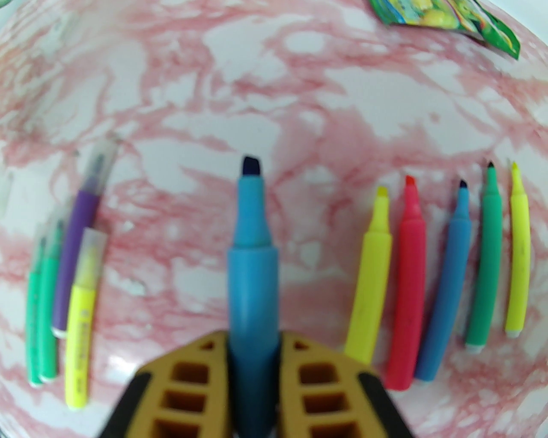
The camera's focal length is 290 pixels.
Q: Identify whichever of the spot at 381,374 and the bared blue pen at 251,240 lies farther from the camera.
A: The spot at 381,374.
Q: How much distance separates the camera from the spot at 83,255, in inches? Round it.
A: Roughly 6 inches.
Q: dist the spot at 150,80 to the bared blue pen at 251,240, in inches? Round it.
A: Roughly 6 inches.
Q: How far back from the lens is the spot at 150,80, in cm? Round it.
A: Roughly 18 centimeters.
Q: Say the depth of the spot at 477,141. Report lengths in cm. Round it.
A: Roughly 15 centimeters.
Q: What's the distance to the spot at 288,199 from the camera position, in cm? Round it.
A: Roughly 15 centimeters.
